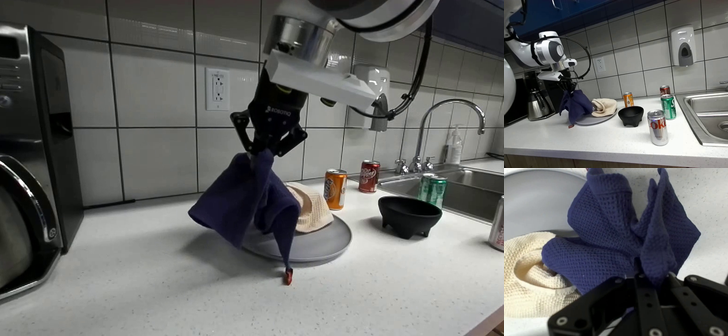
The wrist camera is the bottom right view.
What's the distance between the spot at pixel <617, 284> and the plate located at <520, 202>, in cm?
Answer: Best guess: 22.2 centimetres.
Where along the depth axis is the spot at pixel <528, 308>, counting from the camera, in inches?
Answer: Estimated at 10.3 inches.
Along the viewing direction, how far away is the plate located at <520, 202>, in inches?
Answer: 10.0 inches.
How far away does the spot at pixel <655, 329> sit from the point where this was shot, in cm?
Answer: It's roughly 7.1 centimetres from the lens.
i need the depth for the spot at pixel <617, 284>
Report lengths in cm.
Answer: I'd say 11.5 centimetres.
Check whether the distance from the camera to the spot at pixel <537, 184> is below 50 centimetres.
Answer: yes
